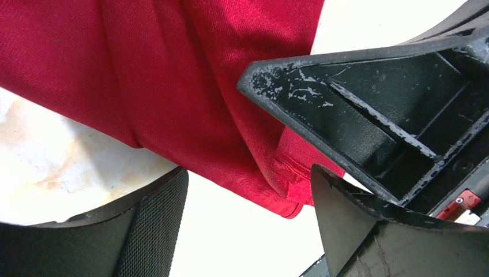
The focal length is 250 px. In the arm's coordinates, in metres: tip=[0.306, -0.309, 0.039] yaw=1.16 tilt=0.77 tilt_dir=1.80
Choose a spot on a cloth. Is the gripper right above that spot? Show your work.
Cloth: pixel (133, 64)
Where the gripper would land: (234, 161)
Error right in the image ≈ -0.049 m
Error up in the image ≈ 0.064 m
Image right, in the arm's axes = (cos(yaw), sin(yaw)) = (cos(1.16), sin(1.16)) = (0.399, 0.917)
Image up, in the arm's axes = (-sin(yaw), cos(yaw)) = (-0.917, 0.399)
Move = error right × image right + error up × image up = -0.049 × (0.399, 0.917) + 0.064 × (-0.917, 0.399) = (-0.078, -0.019) m
Target = tip + move = (0.306, -0.309) + (-0.078, -0.019) = (0.228, -0.328) m
Distance to move = √((-0.078)² + (-0.019)²) = 0.080 m
Lined up (within 0.02 m)? 0.080 ≥ 0.02, so no
